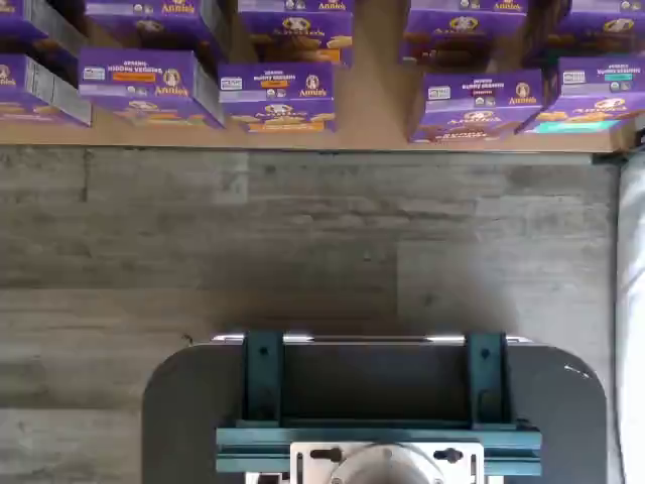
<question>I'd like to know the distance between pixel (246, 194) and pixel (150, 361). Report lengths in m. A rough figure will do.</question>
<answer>About 0.32m apart.</answer>
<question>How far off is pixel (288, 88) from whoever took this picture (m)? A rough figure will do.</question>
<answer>About 0.73m from the camera.</answer>
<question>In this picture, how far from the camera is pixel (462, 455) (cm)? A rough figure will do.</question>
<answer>Estimated at 60cm.</answer>
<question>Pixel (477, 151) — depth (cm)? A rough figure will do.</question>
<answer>Pixel (477, 151) sits about 95cm away.</answer>
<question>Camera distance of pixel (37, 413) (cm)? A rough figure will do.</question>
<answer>Close to 103cm.</answer>
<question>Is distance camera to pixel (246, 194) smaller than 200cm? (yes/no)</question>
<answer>Yes</answer>
